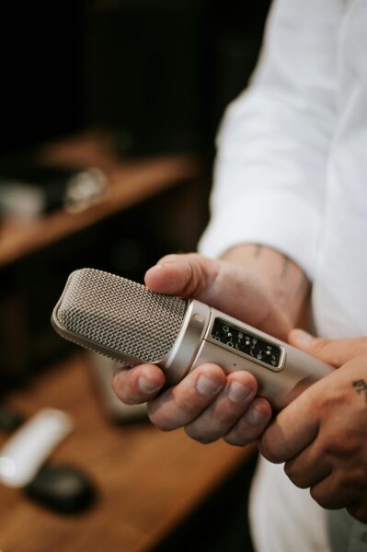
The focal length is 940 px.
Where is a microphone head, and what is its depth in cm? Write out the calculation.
Pixel: (118, 316)
Edge pixels: (59, 301), (178, 332)
Apparent size = √((178 - 59)² + (332 - 301)²) = 123 px
Real size ≈ 7.9 cm
Distance from the camera = focal length × real size / apparent size = 940 × 7.9 / 123 = 60.4 cm
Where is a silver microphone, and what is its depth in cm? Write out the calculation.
Pixel: (176, 335)
Edge pixels: (60, 299), (327, 373)
Apparent size = √((327 - 60)² + (373 - 299)²) = 277 px
Real size ≈ 18.1 cm
Distance from the camera = focal length × real size / apparent size = 940 × 18.1 / 277 = 61.4 cm
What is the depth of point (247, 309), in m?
0.695
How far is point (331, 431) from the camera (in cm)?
59.8
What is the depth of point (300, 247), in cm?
73.7
